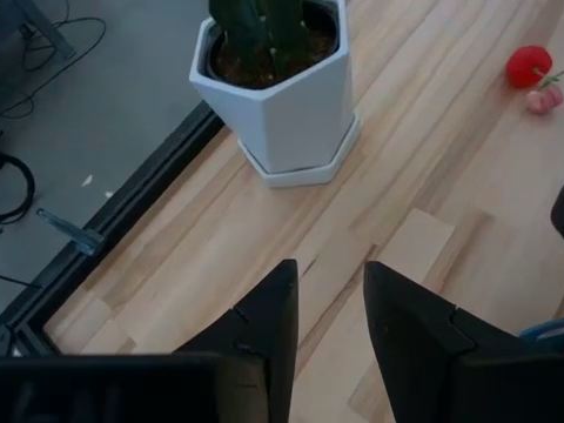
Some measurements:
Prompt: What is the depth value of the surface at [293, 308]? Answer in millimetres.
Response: approx. 85 millimetres

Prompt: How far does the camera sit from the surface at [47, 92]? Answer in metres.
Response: approx. 2.218 metres

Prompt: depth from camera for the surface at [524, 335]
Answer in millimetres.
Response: approx. 225 millimetres

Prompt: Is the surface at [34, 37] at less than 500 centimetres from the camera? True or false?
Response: true

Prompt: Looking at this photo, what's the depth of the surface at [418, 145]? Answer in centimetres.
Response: approx. 38.2 centimetres

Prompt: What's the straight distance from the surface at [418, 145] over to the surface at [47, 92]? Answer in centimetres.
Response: approx. 243.7 centimetres

